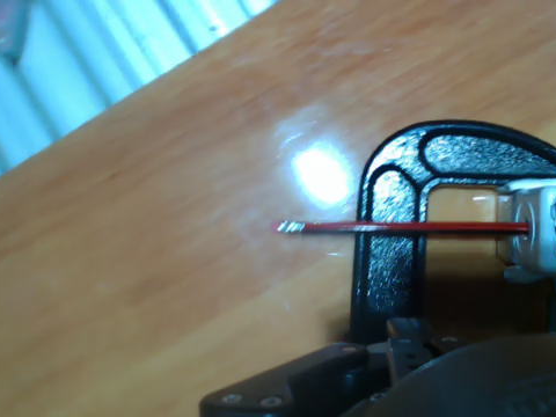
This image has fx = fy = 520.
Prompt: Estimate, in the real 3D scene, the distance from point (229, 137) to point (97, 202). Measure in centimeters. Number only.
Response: 10.2

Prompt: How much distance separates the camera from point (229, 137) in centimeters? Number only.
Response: 35.9

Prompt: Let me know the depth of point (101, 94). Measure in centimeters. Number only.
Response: 37.2

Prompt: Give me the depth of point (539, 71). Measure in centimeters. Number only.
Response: 33.1

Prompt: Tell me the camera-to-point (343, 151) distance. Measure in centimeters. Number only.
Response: 34.8

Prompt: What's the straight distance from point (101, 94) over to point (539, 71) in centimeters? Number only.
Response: 29.4

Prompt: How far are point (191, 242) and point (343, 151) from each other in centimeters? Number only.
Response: 12.1

